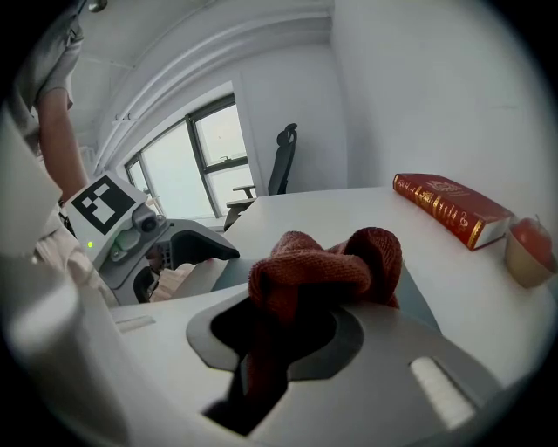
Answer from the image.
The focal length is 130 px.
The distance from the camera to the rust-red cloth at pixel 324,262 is 7 cm.
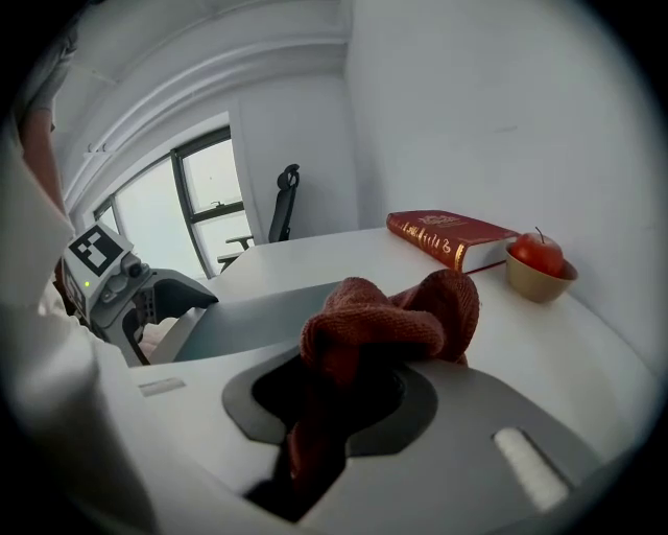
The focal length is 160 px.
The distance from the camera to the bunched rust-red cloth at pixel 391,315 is 7 cm.
